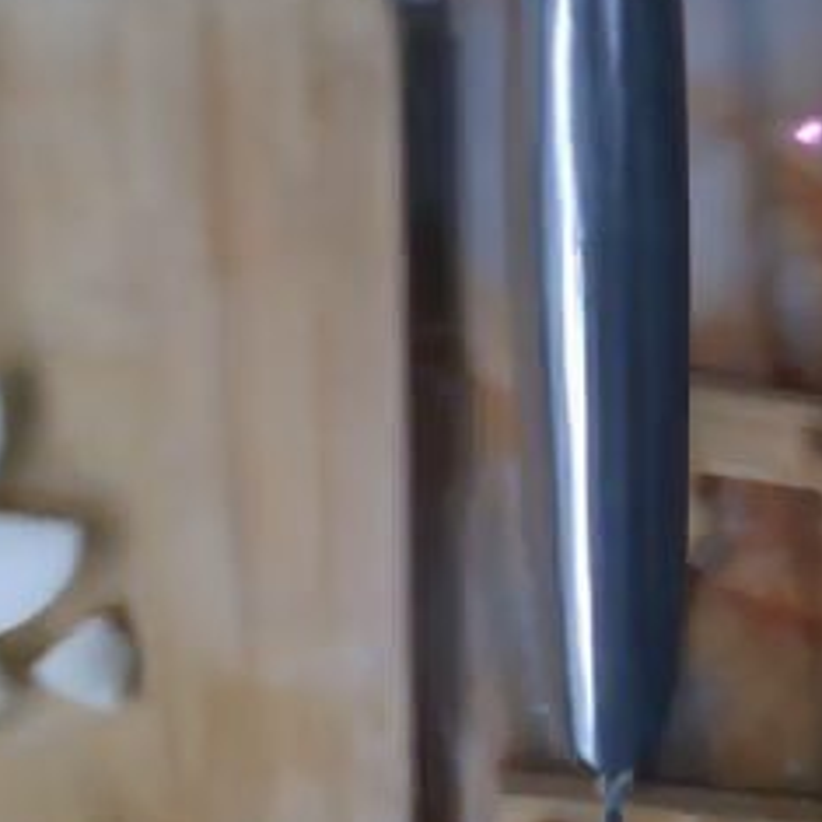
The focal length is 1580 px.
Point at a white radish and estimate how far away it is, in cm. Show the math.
Pixel: (15, 547)
Edges: (20, 515), (20, 624)
Size in pixels = 624 - 515 = 109 px
Physical size ≈ 2.4 cm
Distance = focal length × physical size / size in pixels = 1580 × 2.4 / 109 = 34.8 cm
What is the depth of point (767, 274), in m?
0.381
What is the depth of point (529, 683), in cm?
40.2
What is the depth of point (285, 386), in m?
0.349
